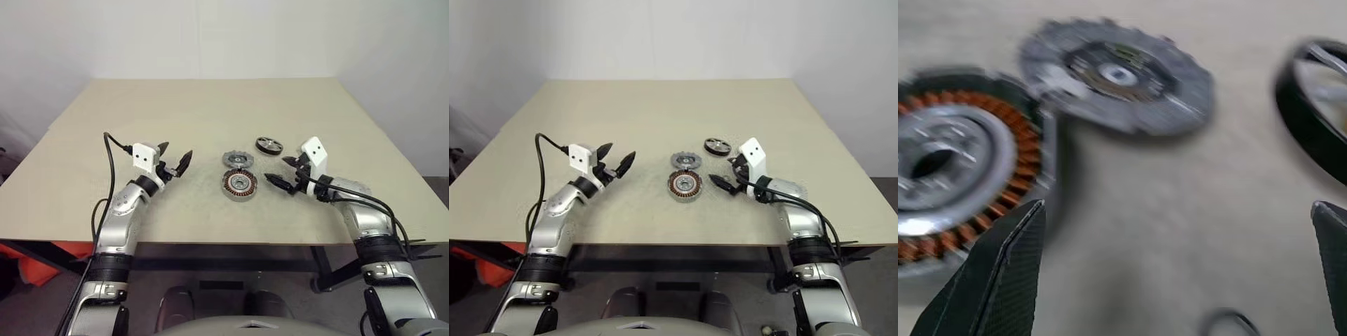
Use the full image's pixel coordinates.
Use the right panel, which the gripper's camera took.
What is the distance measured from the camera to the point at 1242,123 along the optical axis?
203 mm

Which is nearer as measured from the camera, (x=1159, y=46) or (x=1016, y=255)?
(x=1016, y=255)

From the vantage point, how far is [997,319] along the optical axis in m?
0.070

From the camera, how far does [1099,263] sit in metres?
0.150

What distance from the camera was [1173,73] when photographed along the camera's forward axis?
0.203m

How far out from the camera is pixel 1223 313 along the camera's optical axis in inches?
5.51

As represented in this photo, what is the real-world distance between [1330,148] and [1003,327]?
0.483 feet

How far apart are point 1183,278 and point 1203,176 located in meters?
0.049

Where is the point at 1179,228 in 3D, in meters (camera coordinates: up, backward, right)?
(-0.023, -0.162, 0.022)

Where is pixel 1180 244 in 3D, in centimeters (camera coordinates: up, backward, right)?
(-2.8, -15.7, 2.2)

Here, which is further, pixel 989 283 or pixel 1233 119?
pixel 1233 119

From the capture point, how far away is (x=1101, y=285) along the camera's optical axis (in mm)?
145

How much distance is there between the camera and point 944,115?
0.515 ft

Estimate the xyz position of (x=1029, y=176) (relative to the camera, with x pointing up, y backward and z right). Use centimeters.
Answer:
(-0.3, -14.1, -3.1)

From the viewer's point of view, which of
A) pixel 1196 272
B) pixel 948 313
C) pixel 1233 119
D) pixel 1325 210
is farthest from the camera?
pixel 1233 119

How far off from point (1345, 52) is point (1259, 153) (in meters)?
0.073

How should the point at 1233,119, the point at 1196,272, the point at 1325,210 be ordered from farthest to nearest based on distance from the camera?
1. the point at 1233,119
2. the point at 1196,272
3. the point at 1325,210

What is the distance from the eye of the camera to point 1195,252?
155mm

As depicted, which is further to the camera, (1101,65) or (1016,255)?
(1101,65)

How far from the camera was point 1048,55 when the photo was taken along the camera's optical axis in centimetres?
19.0

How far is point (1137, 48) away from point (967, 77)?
8.5 centimetres

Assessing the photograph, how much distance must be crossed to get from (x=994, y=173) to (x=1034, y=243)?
55mm
